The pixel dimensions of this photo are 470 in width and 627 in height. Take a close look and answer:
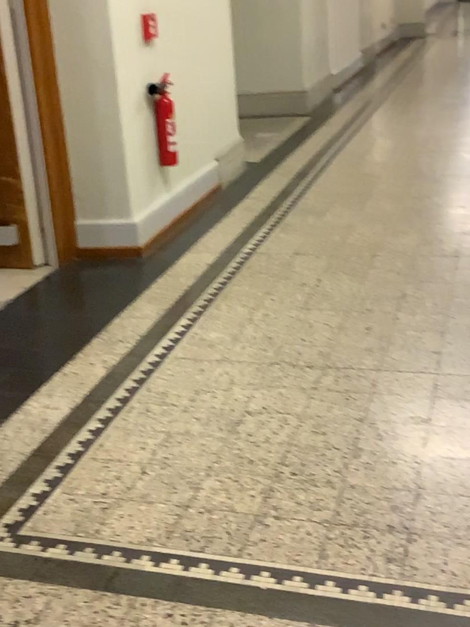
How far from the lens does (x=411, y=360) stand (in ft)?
11.2

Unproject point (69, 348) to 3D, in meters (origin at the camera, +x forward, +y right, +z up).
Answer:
(3.74, -0.68, -0.14)

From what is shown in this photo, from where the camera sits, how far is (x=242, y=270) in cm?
452

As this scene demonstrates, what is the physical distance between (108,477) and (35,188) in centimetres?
231

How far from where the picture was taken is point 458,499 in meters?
2.56

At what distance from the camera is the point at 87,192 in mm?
4912

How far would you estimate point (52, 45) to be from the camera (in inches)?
183

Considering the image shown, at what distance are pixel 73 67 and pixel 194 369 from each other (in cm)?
204

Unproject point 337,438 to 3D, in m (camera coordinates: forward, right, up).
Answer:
(2.92, 0.32, -0.39)

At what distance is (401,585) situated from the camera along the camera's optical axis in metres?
2.23

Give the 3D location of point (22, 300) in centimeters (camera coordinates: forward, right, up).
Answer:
(434, -101, 6)

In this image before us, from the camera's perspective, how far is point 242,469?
9.13ft

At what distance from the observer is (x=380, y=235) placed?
4.89 m

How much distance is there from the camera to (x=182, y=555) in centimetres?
239
